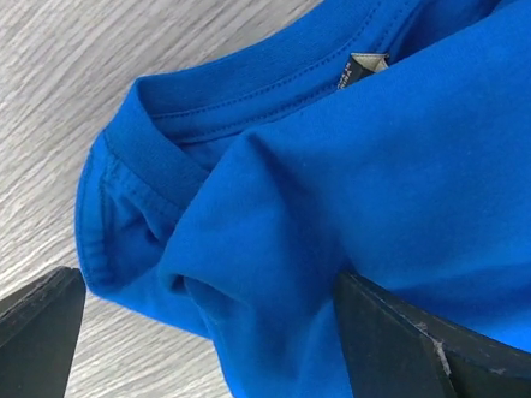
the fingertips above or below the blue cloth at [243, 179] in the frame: Below
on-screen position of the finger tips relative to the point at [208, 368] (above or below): Above
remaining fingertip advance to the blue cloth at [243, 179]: 1.1 centimetres
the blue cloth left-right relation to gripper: Right
